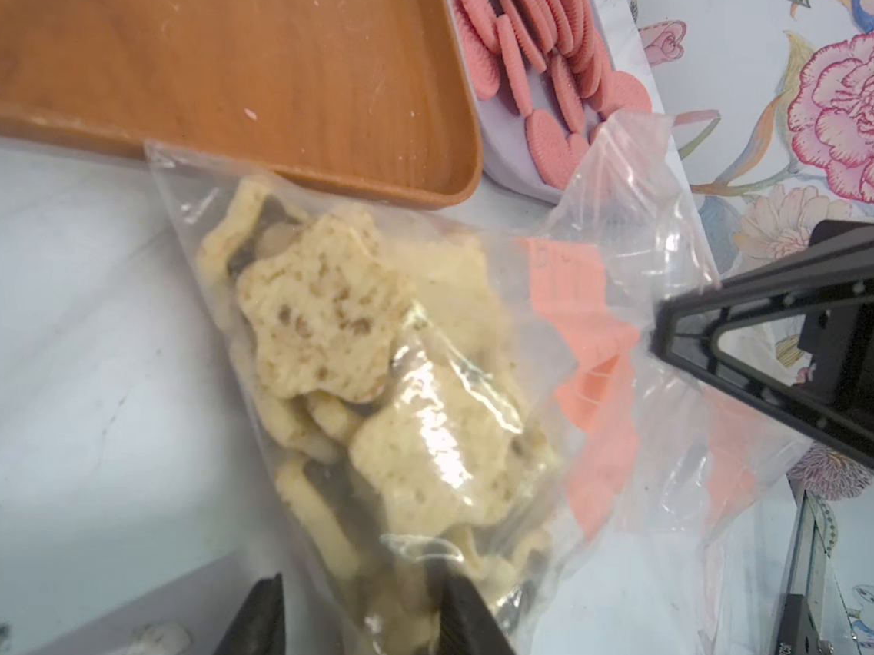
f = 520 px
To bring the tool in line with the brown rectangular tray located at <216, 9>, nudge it left.
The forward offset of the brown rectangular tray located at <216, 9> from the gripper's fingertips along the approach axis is 86 millimeters.
